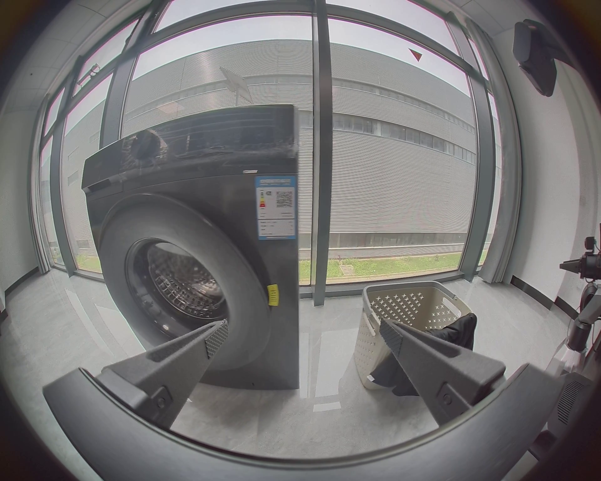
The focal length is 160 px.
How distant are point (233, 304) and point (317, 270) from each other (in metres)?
0.633

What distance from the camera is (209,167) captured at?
232mm

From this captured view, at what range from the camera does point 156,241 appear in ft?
0.898

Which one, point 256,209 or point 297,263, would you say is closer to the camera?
point 256,209

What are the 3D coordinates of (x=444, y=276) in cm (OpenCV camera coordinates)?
(126.0, 31.8, 111.0)

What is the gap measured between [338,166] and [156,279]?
0.968 meters

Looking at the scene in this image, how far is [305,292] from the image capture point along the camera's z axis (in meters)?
1.025

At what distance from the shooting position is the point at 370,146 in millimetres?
828

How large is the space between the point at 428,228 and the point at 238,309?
1.327 m

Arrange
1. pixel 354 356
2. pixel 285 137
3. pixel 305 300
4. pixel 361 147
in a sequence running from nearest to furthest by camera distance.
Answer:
1. pixel 285 137
2. pixel 354 356
3. pixel 361 147
4. pixel 305 300

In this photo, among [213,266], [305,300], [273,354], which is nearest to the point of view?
[213,266]

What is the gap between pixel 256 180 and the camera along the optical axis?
0.249 m

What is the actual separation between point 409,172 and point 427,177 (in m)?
0.167

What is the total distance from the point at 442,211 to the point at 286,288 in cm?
134.9

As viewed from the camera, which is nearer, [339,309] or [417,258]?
[339,309]

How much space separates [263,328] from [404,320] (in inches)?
25.74

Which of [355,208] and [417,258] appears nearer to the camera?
[355,208]

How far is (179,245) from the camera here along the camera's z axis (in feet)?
0.827

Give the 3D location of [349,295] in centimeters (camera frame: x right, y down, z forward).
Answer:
(34.1, 37.5, 105.2)

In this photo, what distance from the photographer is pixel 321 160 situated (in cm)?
70.9

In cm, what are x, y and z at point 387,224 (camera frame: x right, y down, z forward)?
(57.9, -10.7, 99.1)

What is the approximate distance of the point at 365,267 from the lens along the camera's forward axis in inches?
42.51

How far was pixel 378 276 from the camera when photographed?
111.2 centimetres
